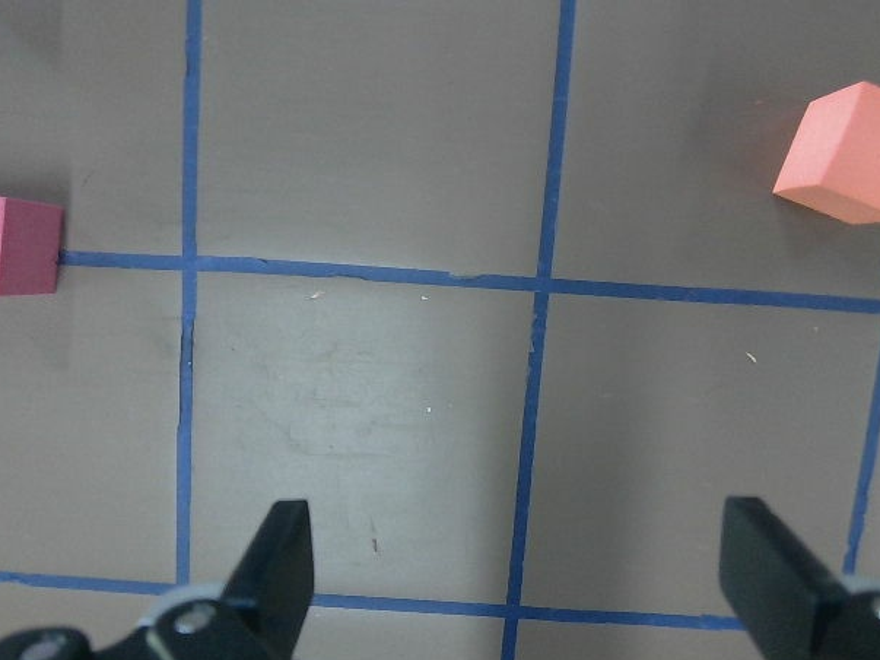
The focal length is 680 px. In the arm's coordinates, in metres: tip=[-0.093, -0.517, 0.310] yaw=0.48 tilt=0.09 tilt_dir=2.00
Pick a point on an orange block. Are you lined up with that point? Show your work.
Orange block: at (851, 168)
Going straight down, the gripper lands at: (491, 351)
Error right in the image ≈ 0.208 m
Error up in the image ≈ 0.110 m
Image right, in the arm's axes = (cos(yaw), sin(yaw)) = (cos(0.48), sin(0.48)) = (0.887, 0.462)
Image up, in the arm's axes = (-sin(yaw), cos(yaw)) = (-0.462, 0.887)
Move = error right × image right + error up × image up = 0.208 × (0.887, 0.462) + 0.110 × (-0.462, 0.887) = (0.134, 0.194) m
Goal = tip + move = (-0.093, -0.517) + (0.134, 0.194) = (0.041, -0.323) m
Distance to move = √(0.134² + 0.194²) = 0.236 m
Lined up (within 0.02 m)? 0.236 ≥ 0.02, so no
